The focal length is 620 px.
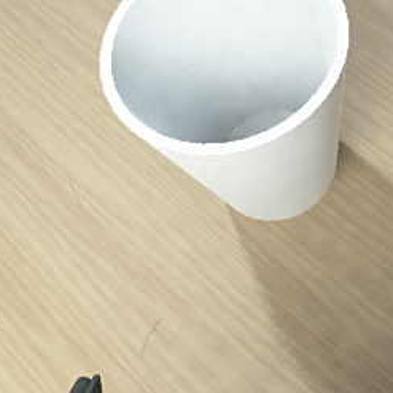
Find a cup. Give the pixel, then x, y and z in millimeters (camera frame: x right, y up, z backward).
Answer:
(234, 73), at (15, 46, -232)

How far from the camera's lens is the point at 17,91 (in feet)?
0.981

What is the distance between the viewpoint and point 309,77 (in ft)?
0.722

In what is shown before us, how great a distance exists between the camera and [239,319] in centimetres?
23.1

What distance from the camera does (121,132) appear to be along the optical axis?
27.5 cm

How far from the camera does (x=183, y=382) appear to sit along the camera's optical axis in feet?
0.750

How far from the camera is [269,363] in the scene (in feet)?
0.727

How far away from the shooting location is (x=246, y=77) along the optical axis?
0.235 m
